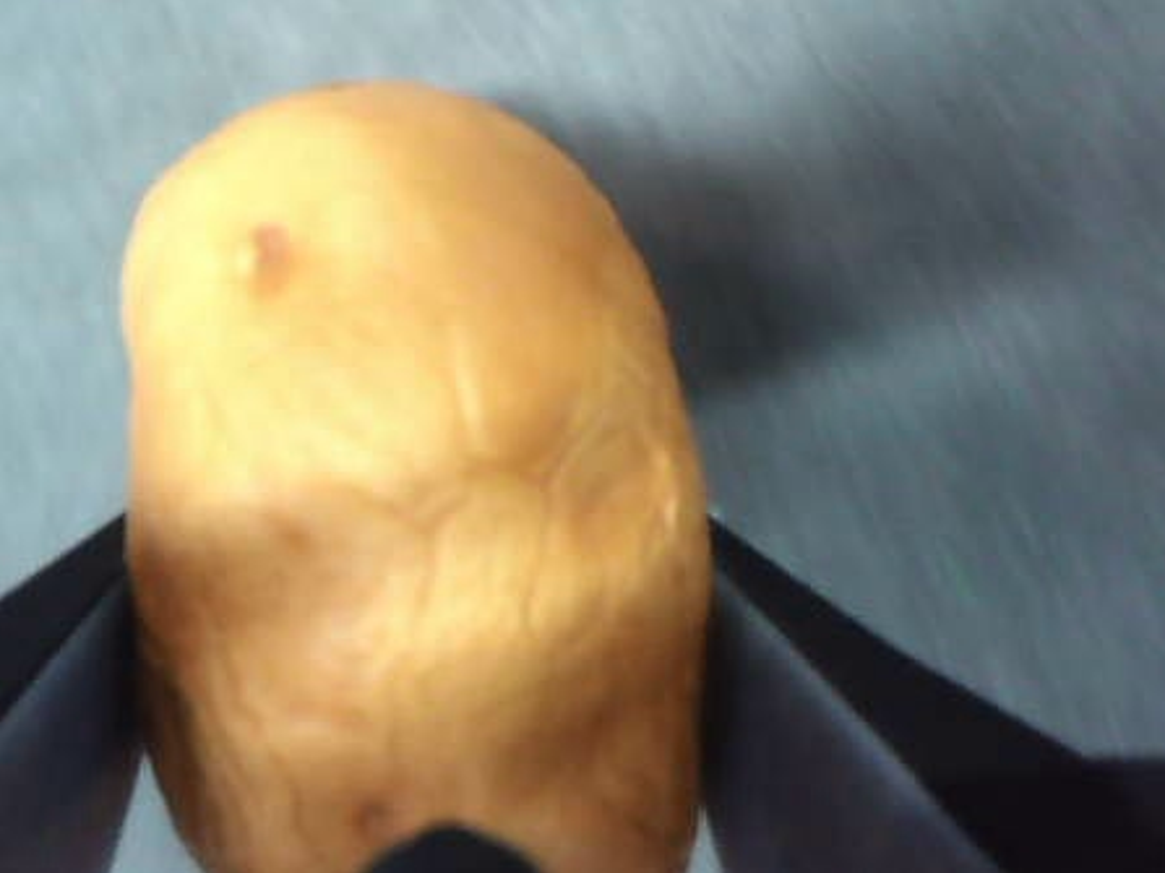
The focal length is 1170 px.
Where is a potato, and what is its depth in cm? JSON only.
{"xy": [405, 462], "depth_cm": 8.4}
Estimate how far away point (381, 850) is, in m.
0.08
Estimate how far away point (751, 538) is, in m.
0.15
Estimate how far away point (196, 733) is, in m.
0.09
